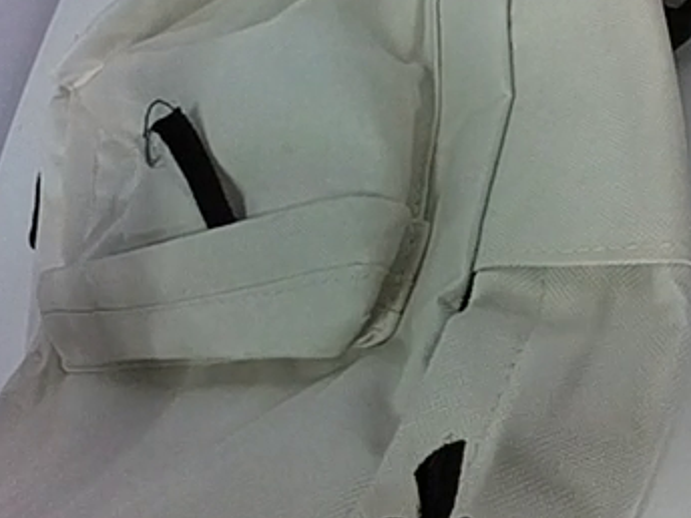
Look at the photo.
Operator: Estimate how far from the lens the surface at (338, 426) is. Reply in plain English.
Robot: 0.225 meters.
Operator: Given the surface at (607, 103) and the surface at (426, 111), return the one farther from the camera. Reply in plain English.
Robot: The surface at (426, 111), I'd say.
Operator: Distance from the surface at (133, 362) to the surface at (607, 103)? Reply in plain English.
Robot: That's roughly 0.232 meters.
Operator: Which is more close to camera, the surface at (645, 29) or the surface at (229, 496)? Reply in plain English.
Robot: The surface at (645, 29) is nearer the lens.
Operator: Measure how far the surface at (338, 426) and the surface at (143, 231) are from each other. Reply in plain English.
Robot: 0.140 meters
